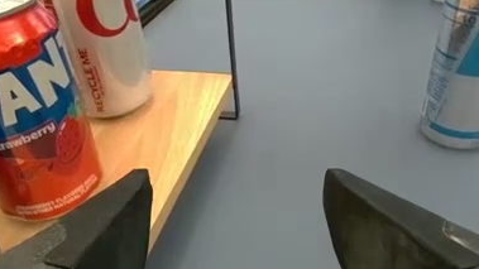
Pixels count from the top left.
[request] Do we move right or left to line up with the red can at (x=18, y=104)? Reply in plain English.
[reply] Measured against the claw, the red can at (x=18, y=104) lies left.
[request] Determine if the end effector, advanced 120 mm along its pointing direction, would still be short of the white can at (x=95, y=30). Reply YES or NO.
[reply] YES
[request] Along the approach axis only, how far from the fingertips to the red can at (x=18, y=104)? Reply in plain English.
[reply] Depth-wise, along the approach, the red can at (x=18, y=104) lies in front of the fingers by 9.2 cm.
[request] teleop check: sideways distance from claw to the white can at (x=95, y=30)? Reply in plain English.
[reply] Seen from the wrist camera, the white can at (x=95, y=30) is offset from the fingertips by 8.3 cm left.
